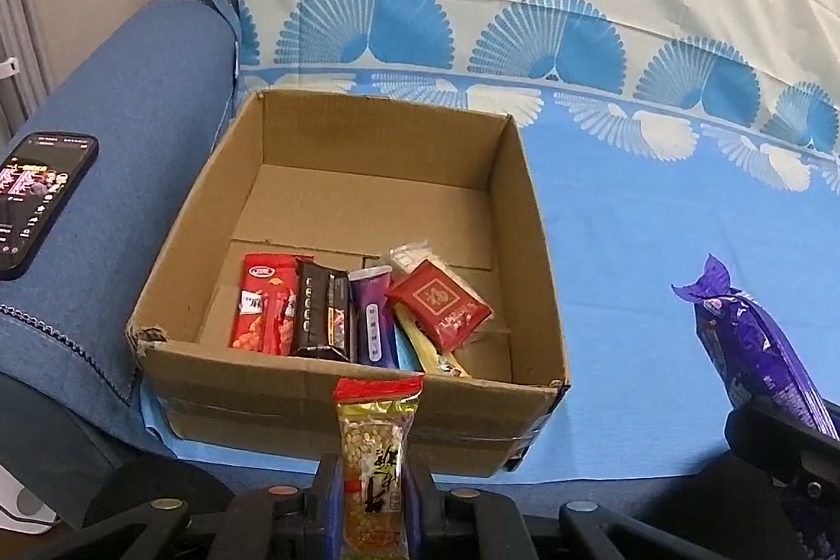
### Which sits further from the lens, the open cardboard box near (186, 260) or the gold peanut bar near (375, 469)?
The farther one is the open cardboard box.

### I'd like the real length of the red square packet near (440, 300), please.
About 0.075 metres.

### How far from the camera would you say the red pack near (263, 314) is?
It's roughly 0.444 metres from the lens.

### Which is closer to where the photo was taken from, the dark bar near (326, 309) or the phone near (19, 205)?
Going with the phone.

